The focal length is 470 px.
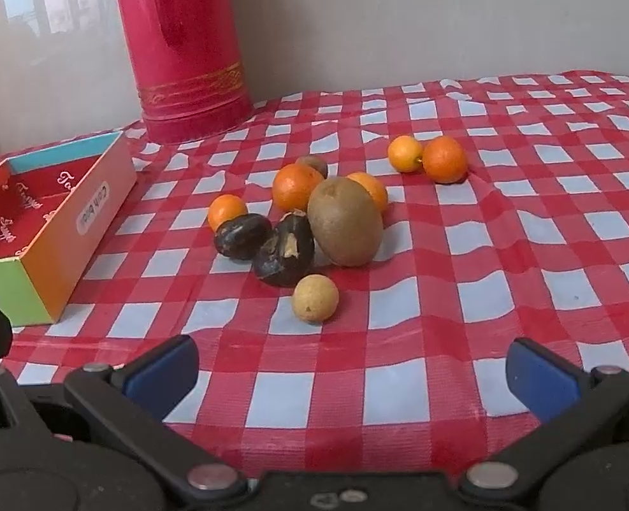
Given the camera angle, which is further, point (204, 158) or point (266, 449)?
point (204, 158)

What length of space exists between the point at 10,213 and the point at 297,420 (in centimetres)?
43.4

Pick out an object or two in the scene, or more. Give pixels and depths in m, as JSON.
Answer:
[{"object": "brown kiwi", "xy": [346, 221], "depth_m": 0.273}, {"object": "small tan round fruit", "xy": [315, 297], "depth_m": 0.254}, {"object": "tall red thermos", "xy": [181, 7], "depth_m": 0.467}, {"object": "open box", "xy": [48, 243], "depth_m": 0.298}]

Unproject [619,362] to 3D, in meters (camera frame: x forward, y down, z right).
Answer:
(0.193, 0.055, 0.147)

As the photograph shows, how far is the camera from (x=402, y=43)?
606 mm

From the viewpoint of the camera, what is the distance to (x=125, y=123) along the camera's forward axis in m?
0.701

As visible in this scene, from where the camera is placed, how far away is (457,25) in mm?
582

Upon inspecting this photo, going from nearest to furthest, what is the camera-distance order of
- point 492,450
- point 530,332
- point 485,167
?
point 492,450 → point 530,332 → point 485,167

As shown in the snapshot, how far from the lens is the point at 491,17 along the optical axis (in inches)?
22.43

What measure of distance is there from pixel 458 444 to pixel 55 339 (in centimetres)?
25.7

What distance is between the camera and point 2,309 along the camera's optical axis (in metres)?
0.287

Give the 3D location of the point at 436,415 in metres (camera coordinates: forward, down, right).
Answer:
(0.198, 0.072, 0.053)

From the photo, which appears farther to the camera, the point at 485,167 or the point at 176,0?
the point at 176,0

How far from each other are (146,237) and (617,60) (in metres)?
0.688

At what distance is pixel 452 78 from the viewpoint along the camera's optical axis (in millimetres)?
625

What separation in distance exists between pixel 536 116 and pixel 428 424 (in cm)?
39.8

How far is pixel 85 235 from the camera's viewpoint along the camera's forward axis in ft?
1.165

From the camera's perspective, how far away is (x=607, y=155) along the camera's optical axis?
37.0cm
